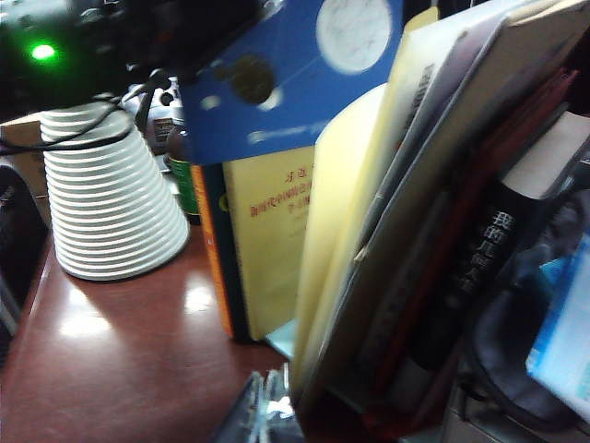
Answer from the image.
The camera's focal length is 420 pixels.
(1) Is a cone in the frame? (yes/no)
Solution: Yes
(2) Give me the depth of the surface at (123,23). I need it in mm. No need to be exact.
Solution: 215 millimeters or so.
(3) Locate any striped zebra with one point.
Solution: This photo doesn't show any striped zebra.
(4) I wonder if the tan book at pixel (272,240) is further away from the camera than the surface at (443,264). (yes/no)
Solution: Yes
